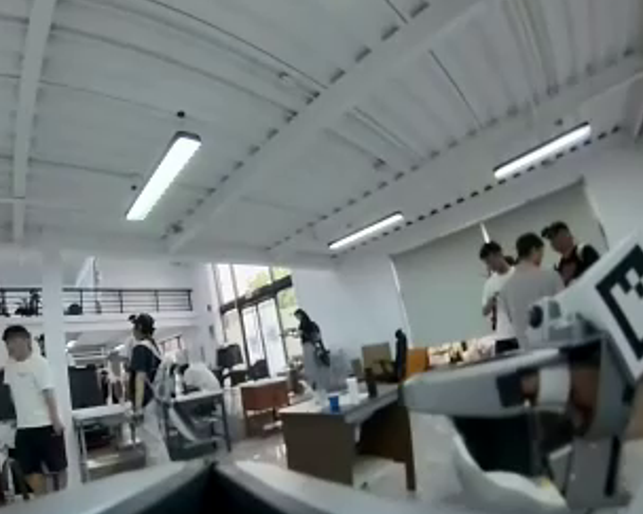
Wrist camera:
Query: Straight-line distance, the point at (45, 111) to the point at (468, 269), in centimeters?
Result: About 557.6 centimeters.
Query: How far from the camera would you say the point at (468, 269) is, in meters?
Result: It's roughly 5.209 meters from the lens.
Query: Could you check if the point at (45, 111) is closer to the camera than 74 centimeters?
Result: No
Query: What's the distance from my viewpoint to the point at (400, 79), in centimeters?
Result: Close to 250.1 centimeters.
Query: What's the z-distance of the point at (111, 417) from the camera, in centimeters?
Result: It's about 242.5 centimeters away.
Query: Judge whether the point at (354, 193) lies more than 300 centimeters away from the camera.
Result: Yes
